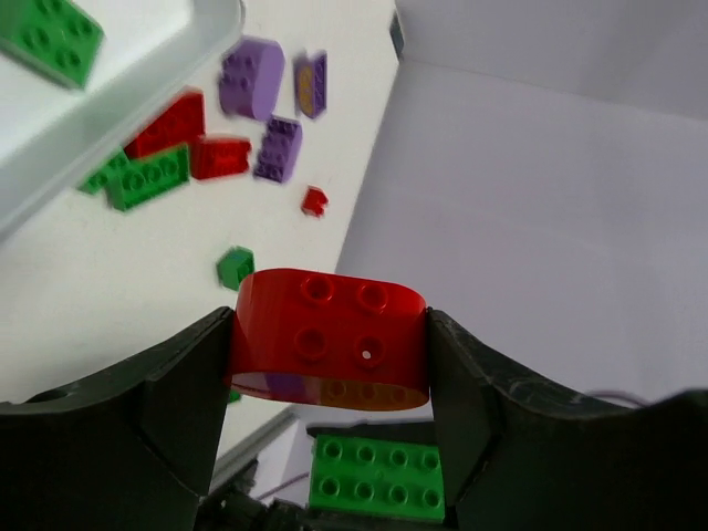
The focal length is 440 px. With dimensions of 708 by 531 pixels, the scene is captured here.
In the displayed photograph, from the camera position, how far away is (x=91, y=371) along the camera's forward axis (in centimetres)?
31.3

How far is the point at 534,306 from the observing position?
778 millimetres

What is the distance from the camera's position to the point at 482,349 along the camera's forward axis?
104 mm

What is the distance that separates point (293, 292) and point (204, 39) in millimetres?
230

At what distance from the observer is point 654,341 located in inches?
28.65

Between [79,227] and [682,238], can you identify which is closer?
[79,227]

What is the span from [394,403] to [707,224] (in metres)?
0.826

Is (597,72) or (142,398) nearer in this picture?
(142,398)

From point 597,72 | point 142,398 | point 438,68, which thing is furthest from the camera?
point 438,68

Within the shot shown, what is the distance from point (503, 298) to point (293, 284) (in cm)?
73.2

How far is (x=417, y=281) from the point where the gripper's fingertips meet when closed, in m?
0.696

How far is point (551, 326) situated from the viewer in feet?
2.528

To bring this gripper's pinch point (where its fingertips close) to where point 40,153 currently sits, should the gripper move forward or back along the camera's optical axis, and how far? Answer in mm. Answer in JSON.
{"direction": "forward", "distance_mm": 62}

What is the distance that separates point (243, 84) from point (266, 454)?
0.636 metres

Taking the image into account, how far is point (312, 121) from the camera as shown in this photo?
0.525 meters

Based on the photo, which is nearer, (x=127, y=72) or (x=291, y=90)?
(x=127, y=72)

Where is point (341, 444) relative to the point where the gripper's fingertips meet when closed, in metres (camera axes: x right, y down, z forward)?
(0.003, 0.067, 0.057)

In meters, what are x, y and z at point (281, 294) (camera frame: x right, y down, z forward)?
(-0.019, 0.007, 0.127)

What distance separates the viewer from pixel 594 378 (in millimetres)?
751

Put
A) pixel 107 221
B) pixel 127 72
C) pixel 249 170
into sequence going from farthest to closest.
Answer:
pixel 249 170, pixel 107 221, pixel 127 72

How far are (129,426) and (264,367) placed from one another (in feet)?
0.156

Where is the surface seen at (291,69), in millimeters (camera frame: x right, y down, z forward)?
(-55, -204, 440)

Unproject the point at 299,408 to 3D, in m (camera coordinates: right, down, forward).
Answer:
(-0.096, 0.286, 0.892)

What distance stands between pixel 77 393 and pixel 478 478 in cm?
7.6

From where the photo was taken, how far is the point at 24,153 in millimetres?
211

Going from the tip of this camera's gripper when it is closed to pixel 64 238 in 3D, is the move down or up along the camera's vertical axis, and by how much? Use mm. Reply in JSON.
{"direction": "up", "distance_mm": 36}

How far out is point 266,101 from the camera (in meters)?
0.357
